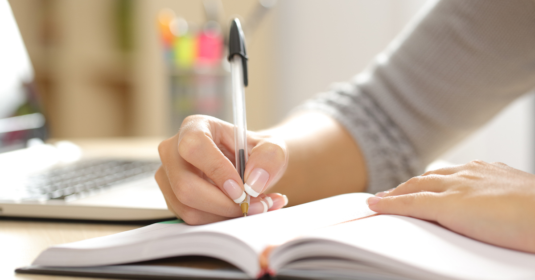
Find the depth of the spot at pixel (127, 212). Measure in centimetres. Approx. 42.4 cm
From where the camera sits, does the laptop keyboard lie nearer than the ballpoint pen? No
how far away is the black pen cap from the camera in this shot
Measure in centimetres. Approx. 40.1 cm
Depth of the spot at pixel (397, 106) from the viewer? Measure in centimetres. Approx. 57.7 cm
